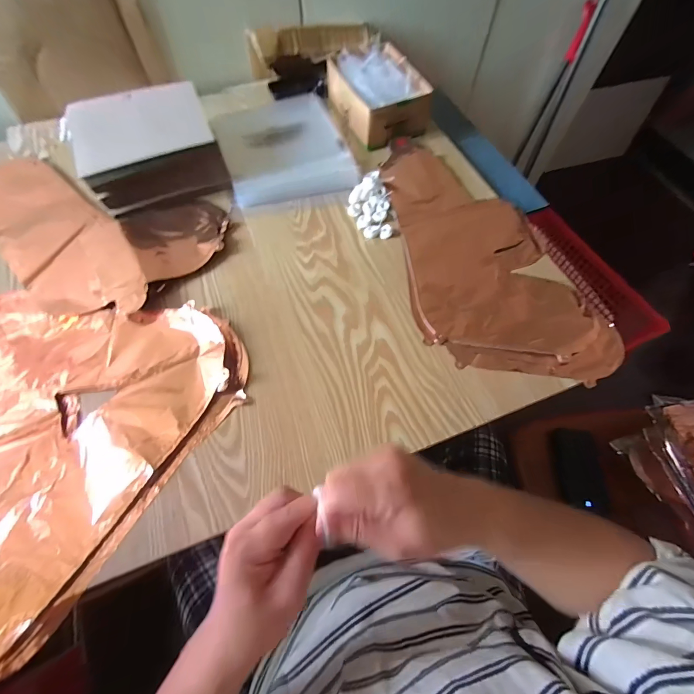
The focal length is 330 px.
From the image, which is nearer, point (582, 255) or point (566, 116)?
point (582, 255)

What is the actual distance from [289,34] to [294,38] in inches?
0.41

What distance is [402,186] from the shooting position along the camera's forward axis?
54.5cm

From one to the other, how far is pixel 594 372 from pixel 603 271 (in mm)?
582

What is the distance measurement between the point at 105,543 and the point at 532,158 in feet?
4.76

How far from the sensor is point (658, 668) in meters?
0.19

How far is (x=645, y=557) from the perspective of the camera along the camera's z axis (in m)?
0.27

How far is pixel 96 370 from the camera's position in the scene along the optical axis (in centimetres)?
41.8

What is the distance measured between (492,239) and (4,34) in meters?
0.86

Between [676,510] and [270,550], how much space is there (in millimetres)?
725

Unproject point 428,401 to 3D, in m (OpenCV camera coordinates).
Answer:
(0.097, 0.064, 0.394)

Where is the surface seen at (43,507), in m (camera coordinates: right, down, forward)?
(-0.316, 0.167, 0.346)

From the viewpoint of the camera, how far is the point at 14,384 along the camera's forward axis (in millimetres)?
405

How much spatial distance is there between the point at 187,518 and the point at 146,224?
429mm

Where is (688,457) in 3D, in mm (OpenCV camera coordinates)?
(600, 195, 584)

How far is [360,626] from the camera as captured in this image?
0.35 meters

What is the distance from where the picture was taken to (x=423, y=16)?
85.3 centimetres

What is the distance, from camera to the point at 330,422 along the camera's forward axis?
384 mm

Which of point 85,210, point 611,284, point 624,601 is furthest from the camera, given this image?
point 611,284

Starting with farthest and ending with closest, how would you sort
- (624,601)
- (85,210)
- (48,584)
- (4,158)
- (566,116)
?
(566,116) → (4,158) → (85,210) → (48,584) → (624,601)

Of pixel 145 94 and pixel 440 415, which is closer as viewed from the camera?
pixel 440 415

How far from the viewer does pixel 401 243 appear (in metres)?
0.50

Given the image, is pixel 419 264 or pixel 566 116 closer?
pixel 419 264
